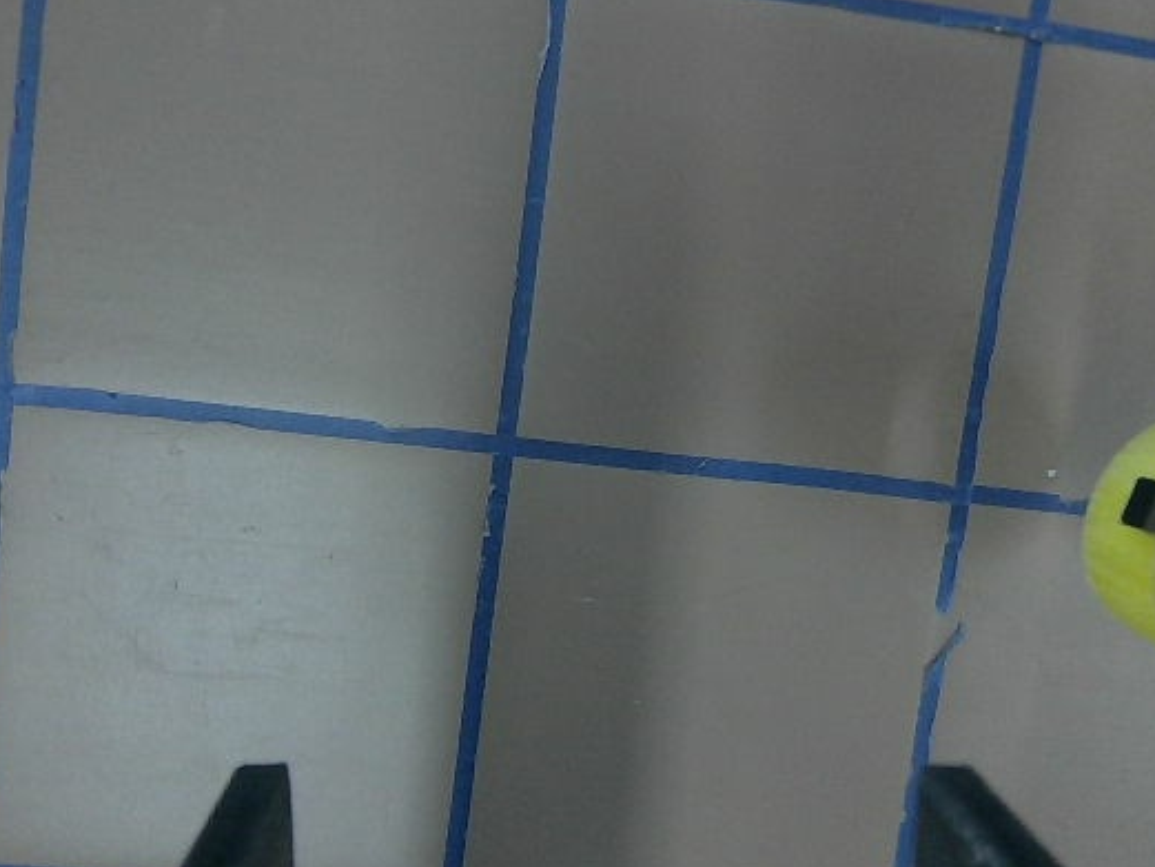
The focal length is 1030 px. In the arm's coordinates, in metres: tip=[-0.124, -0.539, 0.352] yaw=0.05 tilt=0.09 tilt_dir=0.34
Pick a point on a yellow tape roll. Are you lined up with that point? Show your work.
Yellow tape roll: pixel (1138, 570)
Where the gripper would land: (478, 480)
Error right in the image ≈ 0.232 m
Error up in the image ≈ -0.016 m
Image right, in the arm's axes = (cos(yaw), sin(yaw)) = (cos(0.05), sin(0.05)) = (0.999, 0.050)
Image up, in the arm's axes = (-sin(yaw), cos(yaw)) = (-0.050, 0.999)
Move = error right * image right + error up * image up = 0.232 * (0.999, 0.050) + (-0.016) * (-0.050, 0.999) = (0.233, -0.004) m
Goal = tip + move = (-0.124, -0.539) + (0.233, -0.004) = (0.109, -0.543) m
Distance to move = sqrt(0.233^2 + (-0.004)^2) = 0.233 m
Lined up (within 0.02 m)? 0.233 >= 0.02, so no
